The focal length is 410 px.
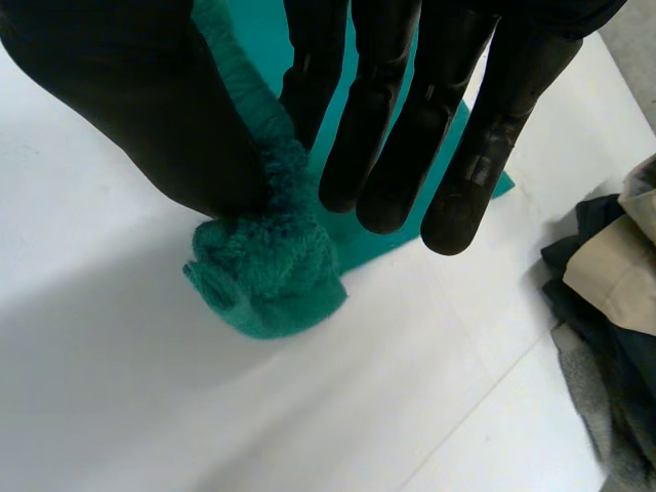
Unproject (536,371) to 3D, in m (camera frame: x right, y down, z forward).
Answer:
(0.175, 0.106, 0.330)

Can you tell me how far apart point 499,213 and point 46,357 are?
34.7 cm

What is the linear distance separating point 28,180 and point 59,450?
125mm

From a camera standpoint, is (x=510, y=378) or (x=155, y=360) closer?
(x=155, y=360)

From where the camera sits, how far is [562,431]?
32.5 centimetres

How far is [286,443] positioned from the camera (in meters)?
0.219

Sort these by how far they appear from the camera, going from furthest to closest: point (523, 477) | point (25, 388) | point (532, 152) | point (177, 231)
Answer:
point (532, 152), point (523, 477), point (177, 231), point (25, 388)

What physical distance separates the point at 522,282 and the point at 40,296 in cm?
34.7

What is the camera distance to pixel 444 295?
11.96 inches

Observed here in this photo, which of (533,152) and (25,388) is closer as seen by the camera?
(25,388)

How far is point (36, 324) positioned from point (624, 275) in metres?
0.348

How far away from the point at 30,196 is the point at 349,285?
18.1 centimetres

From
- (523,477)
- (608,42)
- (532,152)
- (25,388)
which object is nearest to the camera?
(25,388)

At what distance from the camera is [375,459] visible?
24.2 centimetres

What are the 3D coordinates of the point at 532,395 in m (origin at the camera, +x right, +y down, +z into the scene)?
(0.166, 0.122, 0.319)

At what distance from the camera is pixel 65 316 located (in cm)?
18.6

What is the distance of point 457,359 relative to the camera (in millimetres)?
293

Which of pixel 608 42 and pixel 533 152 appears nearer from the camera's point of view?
pixel 533 152

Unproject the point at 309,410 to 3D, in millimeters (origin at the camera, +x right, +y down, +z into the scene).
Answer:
(-9, 96, 231)

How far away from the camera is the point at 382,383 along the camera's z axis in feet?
0.847

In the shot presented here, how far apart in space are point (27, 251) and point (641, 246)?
37.1 centimetres

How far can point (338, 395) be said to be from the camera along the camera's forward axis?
24.2cm

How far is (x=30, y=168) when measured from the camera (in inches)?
7.70
